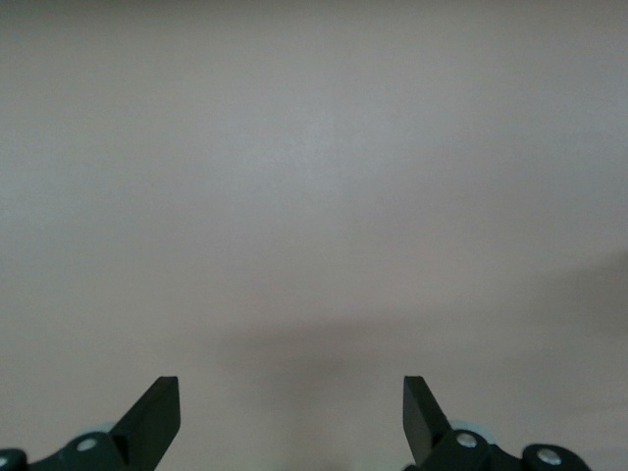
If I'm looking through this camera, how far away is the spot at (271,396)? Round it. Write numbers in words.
Sixty-four centimetres
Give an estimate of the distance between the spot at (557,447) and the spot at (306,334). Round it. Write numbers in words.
Fifty-four centimetres
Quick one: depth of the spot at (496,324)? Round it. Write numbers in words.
Sixty-two centimetres
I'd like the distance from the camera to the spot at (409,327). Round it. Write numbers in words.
Sixty-two centimetres
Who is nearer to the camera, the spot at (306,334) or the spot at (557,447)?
The spot at (557,447)
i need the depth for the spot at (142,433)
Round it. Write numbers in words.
Twelve centimetres
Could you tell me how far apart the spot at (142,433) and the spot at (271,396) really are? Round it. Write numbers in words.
Fifty-six centimetres
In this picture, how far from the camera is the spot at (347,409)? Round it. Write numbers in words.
Sixty-four centimetres
